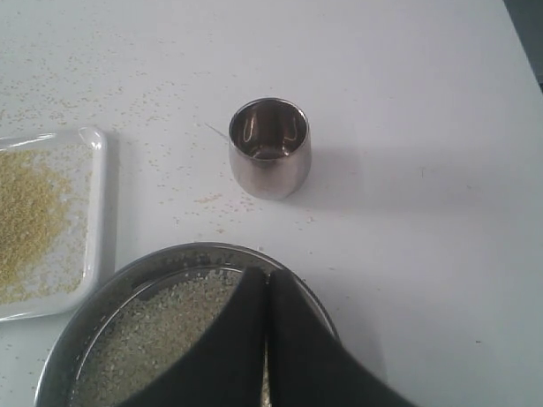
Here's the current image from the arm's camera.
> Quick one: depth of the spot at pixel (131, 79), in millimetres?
507 millimetres.
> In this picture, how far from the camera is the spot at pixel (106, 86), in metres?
It's roughly 0.504 metres from the lens.
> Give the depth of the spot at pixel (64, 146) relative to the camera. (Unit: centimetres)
The camera is 46.0 centimetres from the spot at pixel (64, 146).
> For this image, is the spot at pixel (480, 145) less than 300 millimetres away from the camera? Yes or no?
no
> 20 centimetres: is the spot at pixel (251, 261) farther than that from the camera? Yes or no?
yes
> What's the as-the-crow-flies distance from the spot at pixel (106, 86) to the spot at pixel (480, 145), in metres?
Looks like 0.413 metres.
